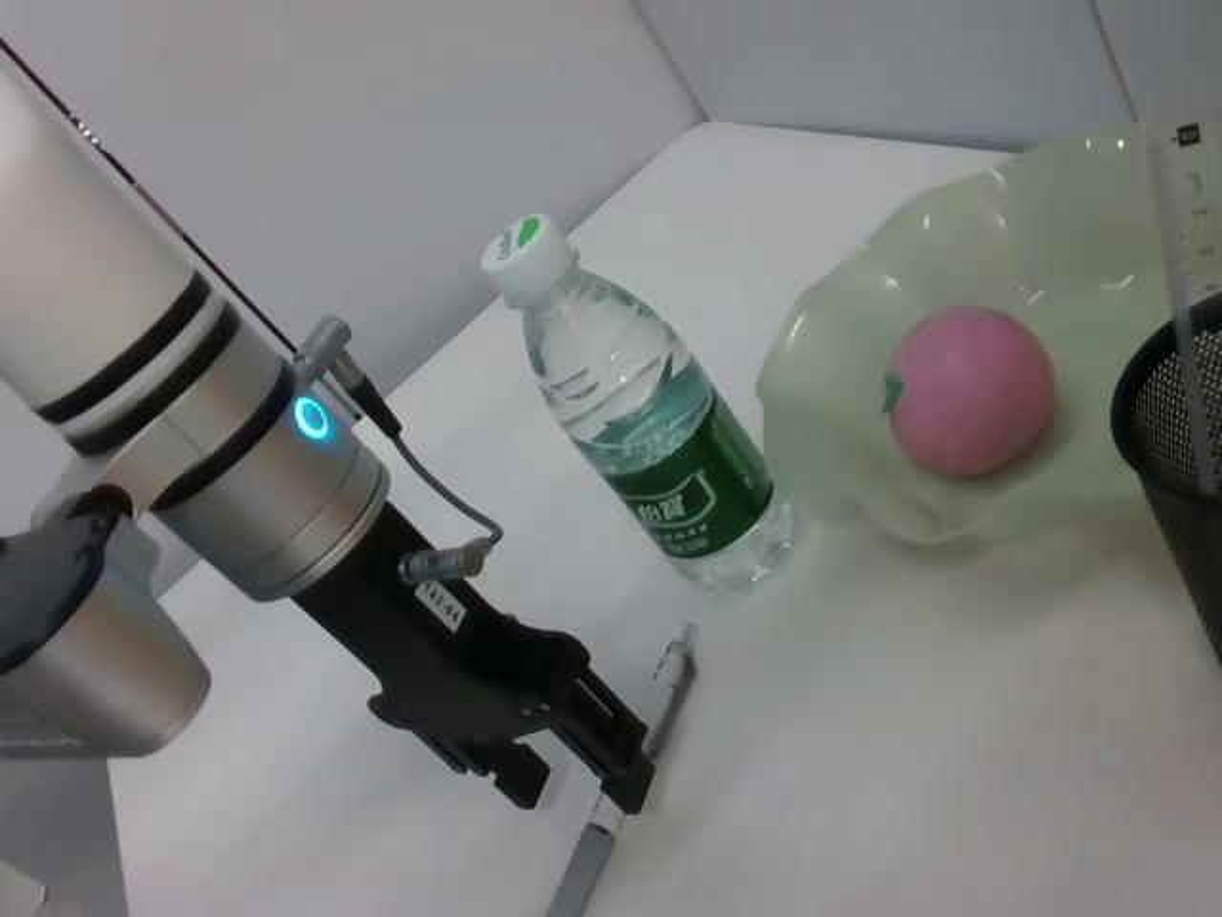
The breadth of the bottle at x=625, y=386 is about 2.2 inches.
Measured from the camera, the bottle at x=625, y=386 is 17.1 inches away.
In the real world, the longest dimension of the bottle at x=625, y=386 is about 7.0 inches.
